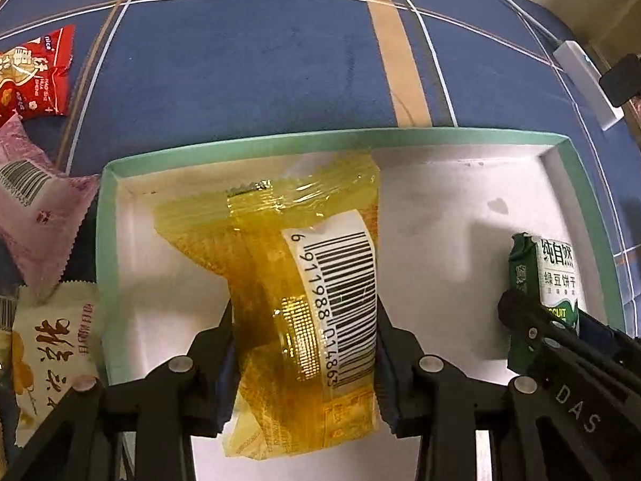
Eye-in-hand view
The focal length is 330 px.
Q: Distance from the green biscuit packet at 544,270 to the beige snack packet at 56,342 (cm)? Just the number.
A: 23.0
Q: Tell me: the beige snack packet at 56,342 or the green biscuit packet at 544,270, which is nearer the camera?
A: beige snack packet
